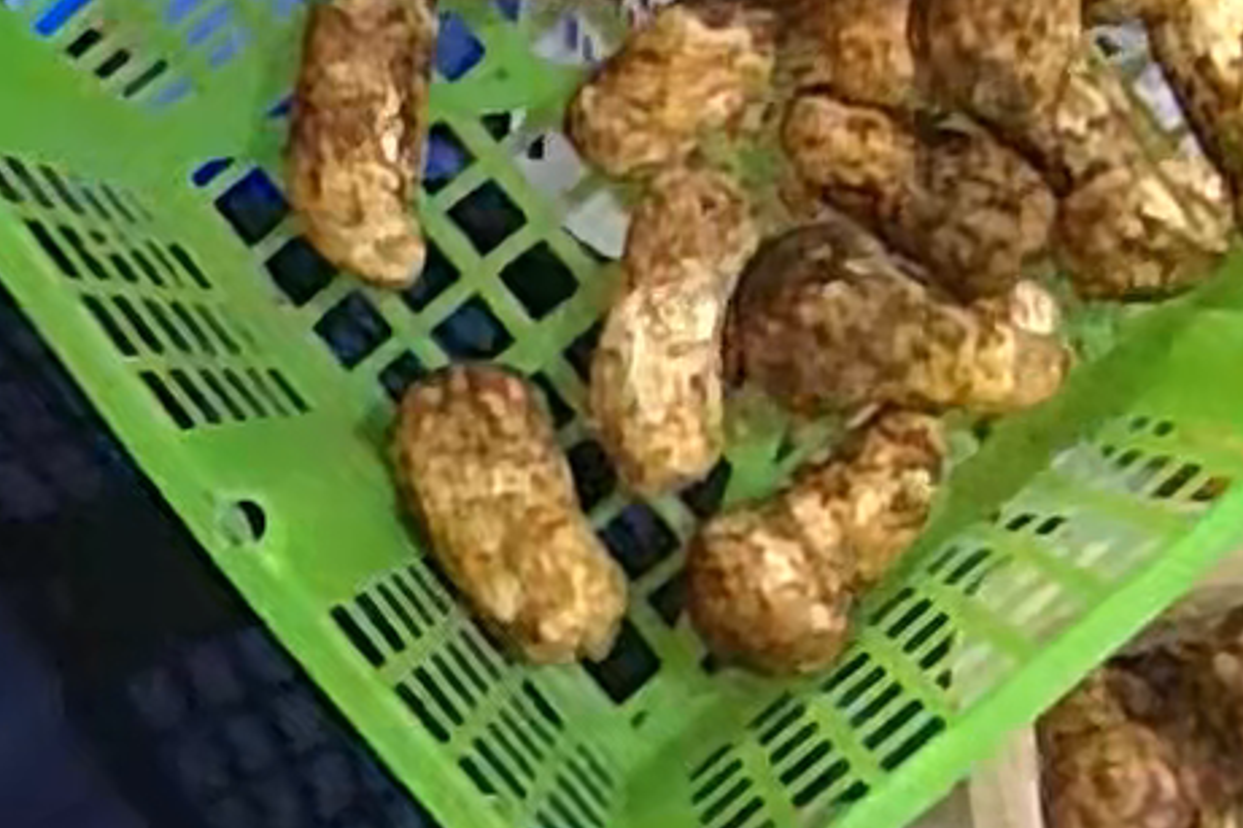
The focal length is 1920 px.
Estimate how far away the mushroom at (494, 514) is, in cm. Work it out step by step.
Edge pixels: (438, 370), (568, 664)
Real span ≈ 6.8 cm
Span in the image = √((568 - 438)² + (664 - 370)²) = 321 px
Depth = focal length × real span / span in the image = 1920 × 6.8 / 321 = 40.7 cm
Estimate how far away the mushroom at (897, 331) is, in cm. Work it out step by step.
Edge pixels: (736, 289), (1055, 392)
Real span ≈ 7.0 cm
Span in the image = √((1055 - 736)² + (392 - 289)²) = 335 px
Depth = focal length × real span / span in the image = 1920 × 7.0 / 335 = 40.1 cm
